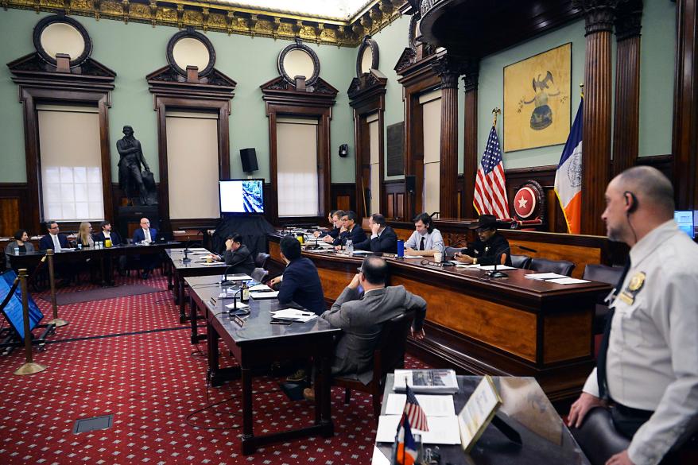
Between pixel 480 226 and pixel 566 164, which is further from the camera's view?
pixel 566 164

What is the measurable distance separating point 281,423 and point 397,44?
921 centimetres

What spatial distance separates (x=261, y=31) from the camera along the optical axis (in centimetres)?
1209

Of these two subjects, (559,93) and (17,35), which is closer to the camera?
(559,93)

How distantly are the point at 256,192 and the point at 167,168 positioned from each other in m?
2.10

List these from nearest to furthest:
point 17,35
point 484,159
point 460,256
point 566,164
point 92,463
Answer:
point 92,463, point 460,256, point 566,164, point 484,159, point 17,35

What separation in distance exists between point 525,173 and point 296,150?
6694mm

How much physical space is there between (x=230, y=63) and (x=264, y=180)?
290 centimetres

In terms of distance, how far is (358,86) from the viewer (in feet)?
40.9

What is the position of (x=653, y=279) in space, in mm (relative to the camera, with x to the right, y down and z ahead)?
(929, 143, 1510)

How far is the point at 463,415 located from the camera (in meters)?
1.77

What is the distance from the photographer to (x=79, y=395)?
4238 mm

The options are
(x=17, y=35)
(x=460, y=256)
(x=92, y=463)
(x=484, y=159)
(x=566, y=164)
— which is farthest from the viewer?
(x=17, y=35)

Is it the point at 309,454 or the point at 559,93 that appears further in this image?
the point at 559,93

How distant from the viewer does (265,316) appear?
12.0 ft

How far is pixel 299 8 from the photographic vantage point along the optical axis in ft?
40.3

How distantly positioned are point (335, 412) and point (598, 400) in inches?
93.7

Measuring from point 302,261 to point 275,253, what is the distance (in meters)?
5.83

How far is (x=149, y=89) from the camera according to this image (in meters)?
11.2

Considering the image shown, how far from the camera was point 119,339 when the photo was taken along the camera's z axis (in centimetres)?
588

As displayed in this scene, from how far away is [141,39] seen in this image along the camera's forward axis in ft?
36.4

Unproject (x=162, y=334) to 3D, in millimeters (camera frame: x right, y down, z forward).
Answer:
(-2288, 1249, 6066)

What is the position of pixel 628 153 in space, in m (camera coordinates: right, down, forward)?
(3.36, -0.96, 5.94)
